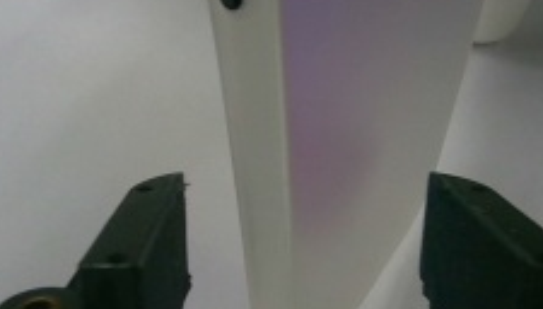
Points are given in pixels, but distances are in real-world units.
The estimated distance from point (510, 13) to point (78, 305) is 0.25 m.
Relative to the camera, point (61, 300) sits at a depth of 0.07 m.
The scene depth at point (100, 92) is 0.25 m.
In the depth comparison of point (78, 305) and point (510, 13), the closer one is point (78, 305).
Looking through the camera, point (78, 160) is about 0.23 m away.
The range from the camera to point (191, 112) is 0.25 m.
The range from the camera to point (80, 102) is 0.25 m.
